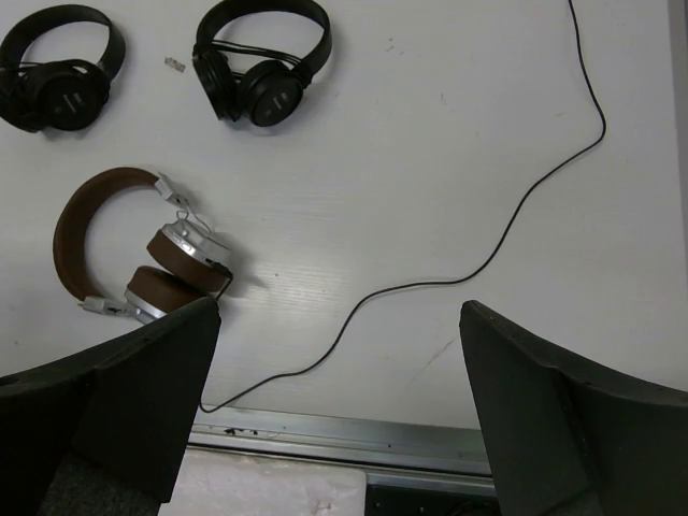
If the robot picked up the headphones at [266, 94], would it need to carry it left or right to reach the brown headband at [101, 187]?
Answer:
Left.
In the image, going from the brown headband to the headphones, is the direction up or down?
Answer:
Up.
